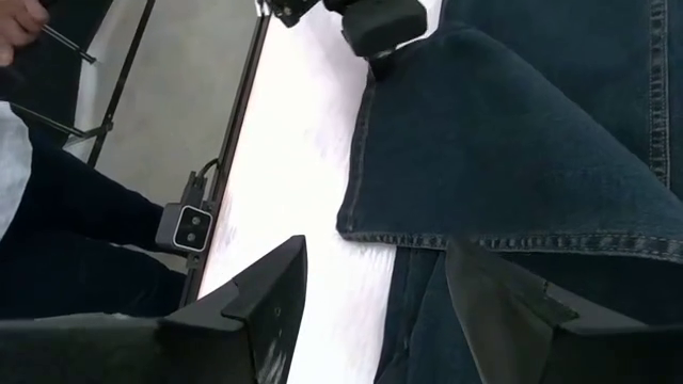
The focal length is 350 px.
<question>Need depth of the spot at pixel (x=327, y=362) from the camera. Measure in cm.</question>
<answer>The spot at pixel (x=327, y=362) sits about 31.1 centimeters away.</answer>
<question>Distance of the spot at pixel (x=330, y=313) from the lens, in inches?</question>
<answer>12.7 inches or so.</answer>
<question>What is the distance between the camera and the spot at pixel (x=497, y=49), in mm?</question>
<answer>Somewhere near 284 millimeters.</answer>
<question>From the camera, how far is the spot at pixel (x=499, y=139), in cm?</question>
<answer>The camera is 26.4 centimeters from the spot at pixel (x=499, y=139).</answer>
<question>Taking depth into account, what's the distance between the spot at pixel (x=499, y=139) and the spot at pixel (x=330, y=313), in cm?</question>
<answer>Somewhere around 21.1 centimeters.</answer>
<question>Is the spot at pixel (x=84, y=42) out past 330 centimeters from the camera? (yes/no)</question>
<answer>No.</answer>
